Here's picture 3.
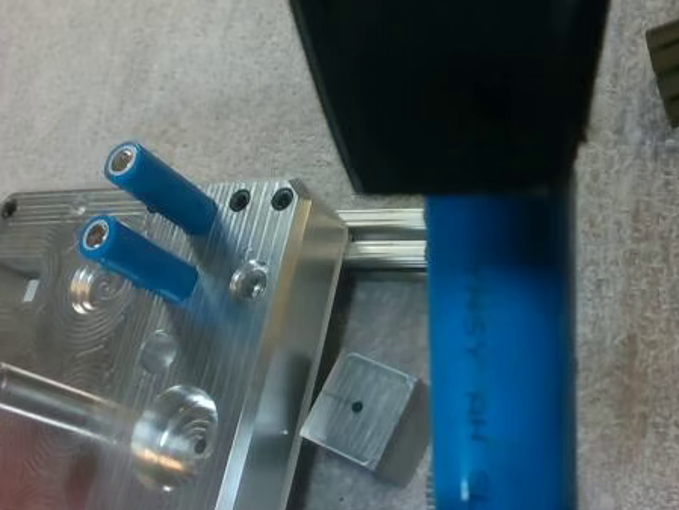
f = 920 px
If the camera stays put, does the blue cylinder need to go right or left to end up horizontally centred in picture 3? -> right
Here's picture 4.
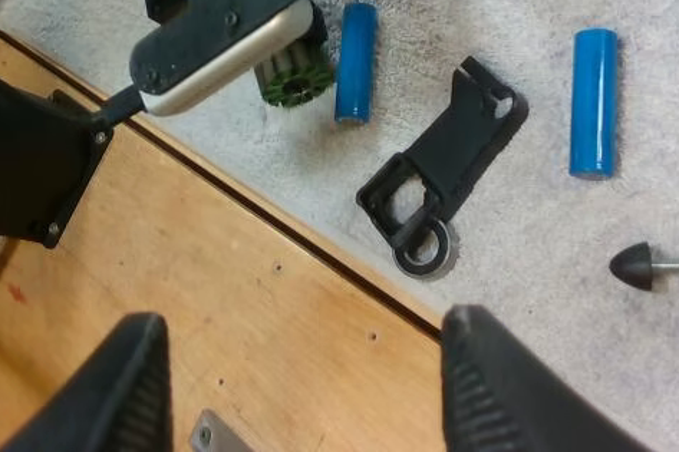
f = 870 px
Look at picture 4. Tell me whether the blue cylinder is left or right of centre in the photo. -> right
